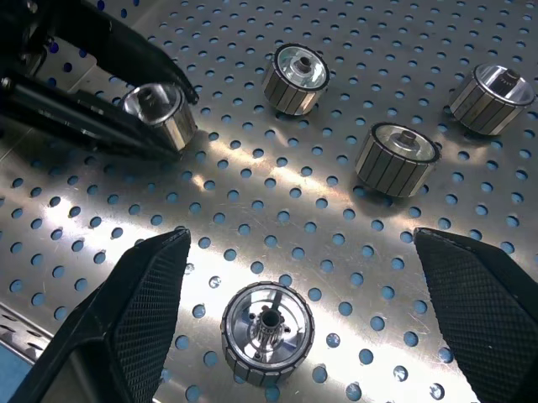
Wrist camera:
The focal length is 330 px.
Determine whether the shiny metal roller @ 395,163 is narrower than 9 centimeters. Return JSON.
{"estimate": true}
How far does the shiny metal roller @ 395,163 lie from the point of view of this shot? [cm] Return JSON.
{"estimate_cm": 16.7}
